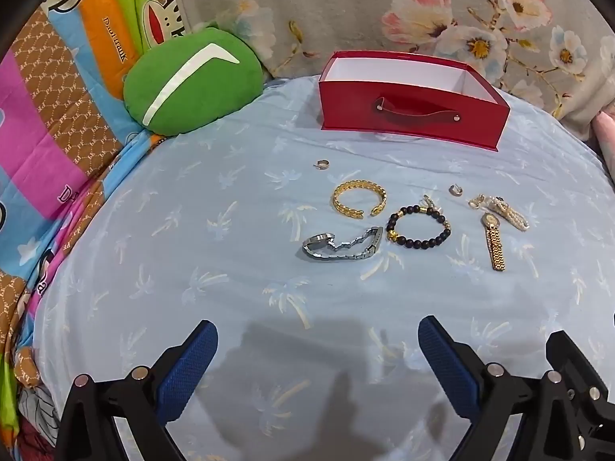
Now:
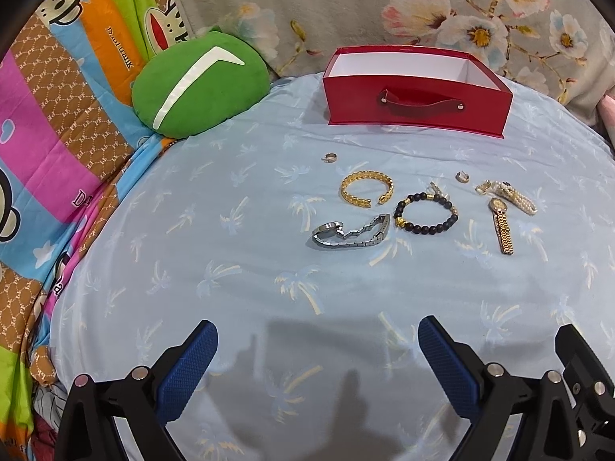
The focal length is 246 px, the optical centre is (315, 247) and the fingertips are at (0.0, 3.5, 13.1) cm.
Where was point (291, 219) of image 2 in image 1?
[281, 227]
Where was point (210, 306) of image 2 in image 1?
[196, 313]
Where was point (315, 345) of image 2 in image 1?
[303, 358]
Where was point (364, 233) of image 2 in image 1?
[355, 246]
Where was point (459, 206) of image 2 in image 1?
[452, 221]
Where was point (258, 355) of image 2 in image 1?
[245, 366]
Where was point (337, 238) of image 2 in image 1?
[327, 249]
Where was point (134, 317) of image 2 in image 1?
[118, 322]
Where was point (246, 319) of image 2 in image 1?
[232, 329]
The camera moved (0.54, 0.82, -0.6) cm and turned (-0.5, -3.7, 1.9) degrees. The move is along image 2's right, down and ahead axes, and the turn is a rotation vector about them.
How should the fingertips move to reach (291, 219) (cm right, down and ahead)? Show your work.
Match in image 1: (281, 227)
Lens distortion: small
With the camera's turn undone = (281, 227) rotated by (0.5, 3.7, -1.9) degrees = (296, 226)
Parallax in y = 226 − 219 = 7 px, too small to triangulate
Depth ≈ 26.3 cm
Right of the camera = (x − centre x) × depth / focal length = (291 − 315) × 26.3 / 246 = -2.6 cm
Down from the camera = (y − centre y) × depth / focal length = (219 − 247) × 26.3 / 246 = -3.0 cm
Offset = (right, down, depth) − fingertips = (-2.6, -3.0, 26.3) − (0.0, 3.5, 13.1) = (-2.6, -6.5, 13.2) cm
Would closing now pinch that exact spot? no
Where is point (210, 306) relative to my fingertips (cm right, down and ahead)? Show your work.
Match in image 1: (196, 313)
Lens distortion: too large to triangulate
Depth ≈ 21.4 cm
Right of the camera ≈ -10.0 cm
Down from the camera ≈ 5.5 cm
Offset = (right, down, depth) − fingertips = (-10.0, 5.5, 21.4) − (0.0, 3.5, 13.1) = (-10.0, 2.0, 8.3) cm
Would closing now pinch that exact spot? no
